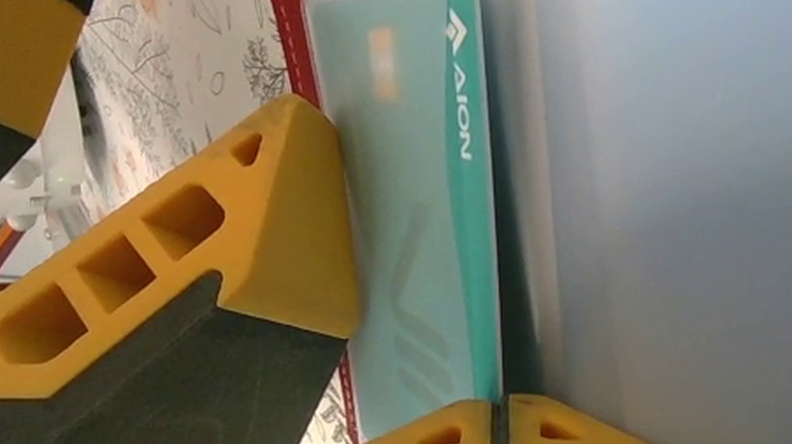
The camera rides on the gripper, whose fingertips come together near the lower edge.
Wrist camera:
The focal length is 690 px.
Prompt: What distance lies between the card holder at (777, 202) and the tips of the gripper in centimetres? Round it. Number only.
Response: 5

